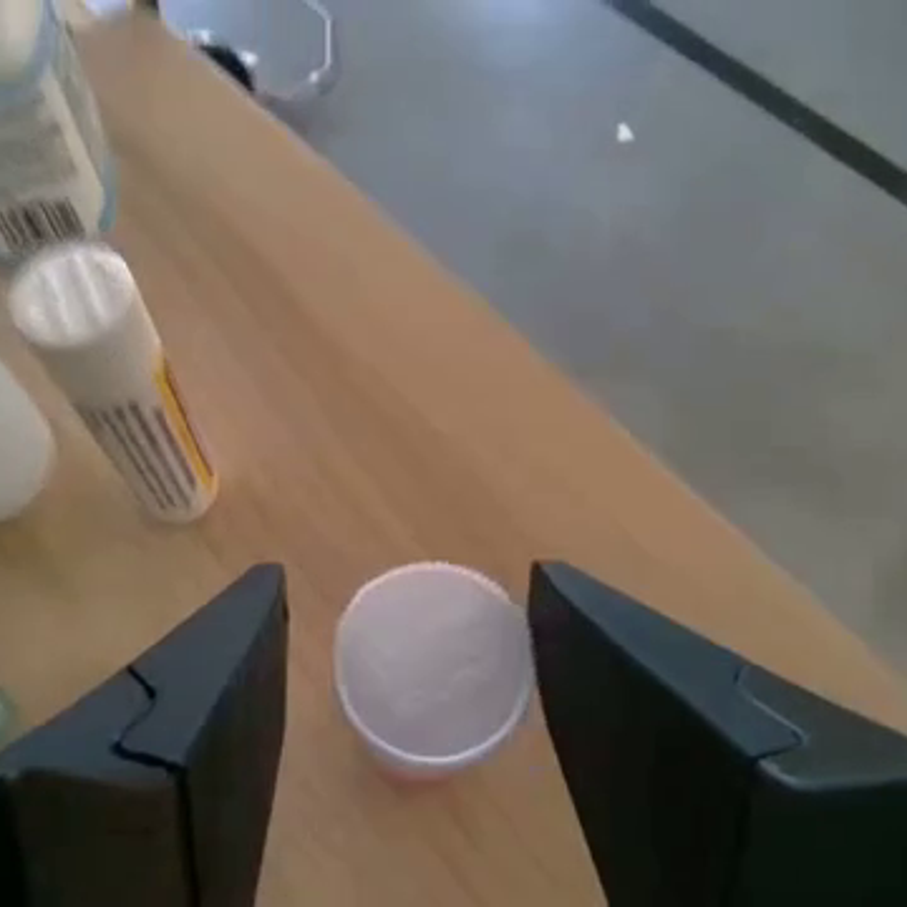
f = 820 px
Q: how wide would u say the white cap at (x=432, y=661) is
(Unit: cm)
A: 2.5
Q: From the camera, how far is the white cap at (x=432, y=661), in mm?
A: 104
